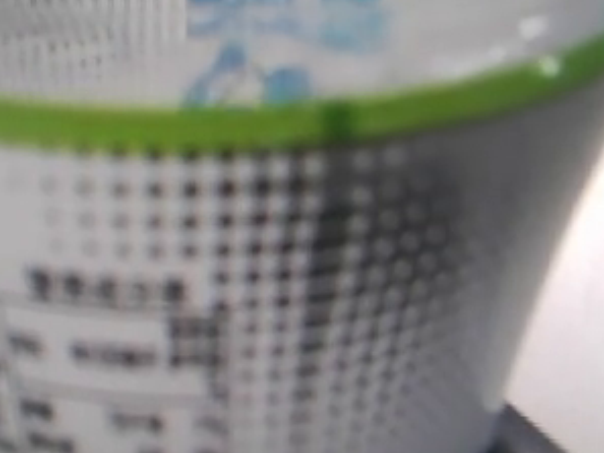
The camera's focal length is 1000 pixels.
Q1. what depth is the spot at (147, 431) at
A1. Approximately 6.3 centimetres.

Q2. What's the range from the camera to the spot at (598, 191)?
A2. Approximately 29.6 centimetres.

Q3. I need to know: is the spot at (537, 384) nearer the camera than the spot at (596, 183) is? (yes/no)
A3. Yes.

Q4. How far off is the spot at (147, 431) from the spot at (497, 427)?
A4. Approximately 5.2 centimetres.

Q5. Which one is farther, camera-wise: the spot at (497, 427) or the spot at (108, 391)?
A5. The spot at (497, 427).

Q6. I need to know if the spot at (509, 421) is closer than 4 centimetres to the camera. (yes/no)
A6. No.

